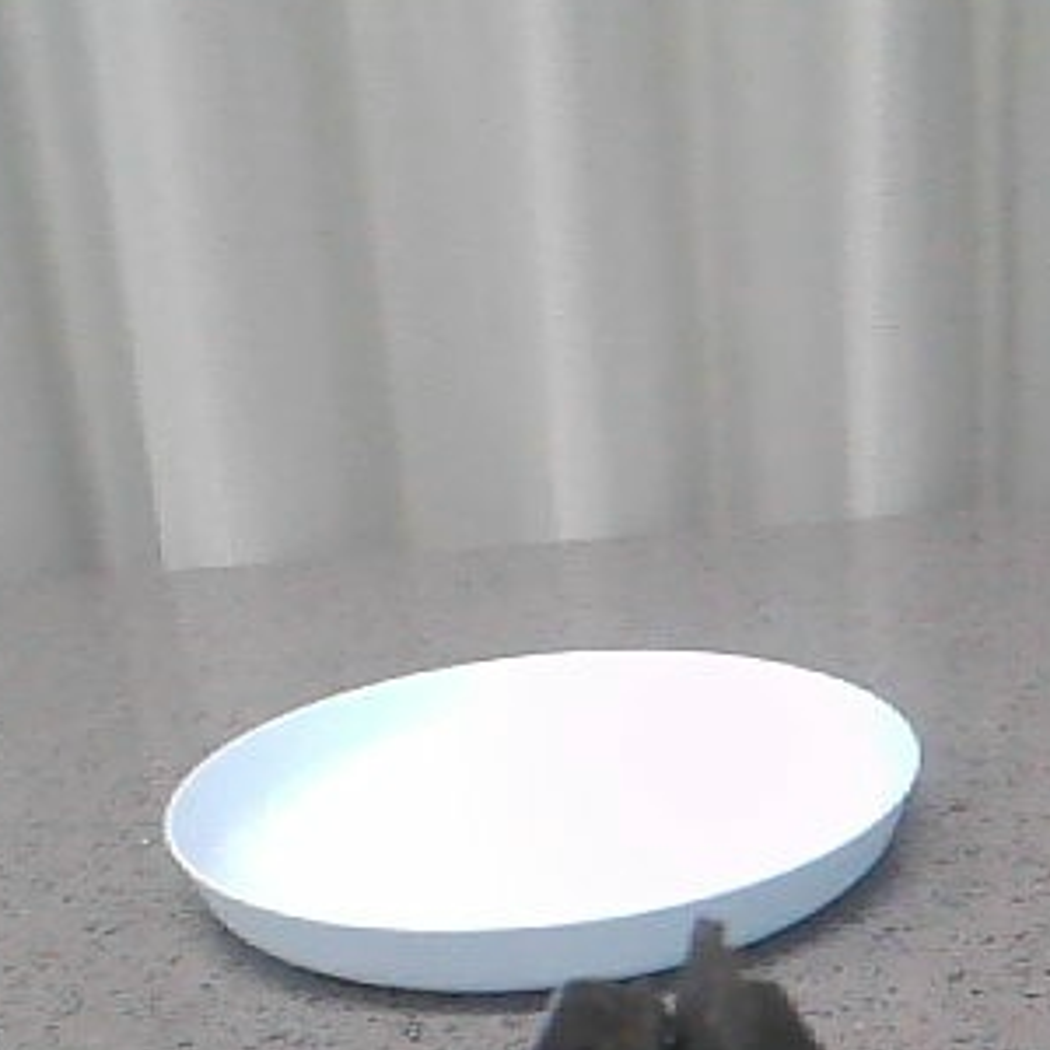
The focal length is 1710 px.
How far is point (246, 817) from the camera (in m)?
0.438
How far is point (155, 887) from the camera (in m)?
0.424
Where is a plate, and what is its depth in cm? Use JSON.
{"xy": [544, 810], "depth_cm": 45.0}
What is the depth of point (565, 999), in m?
0.117
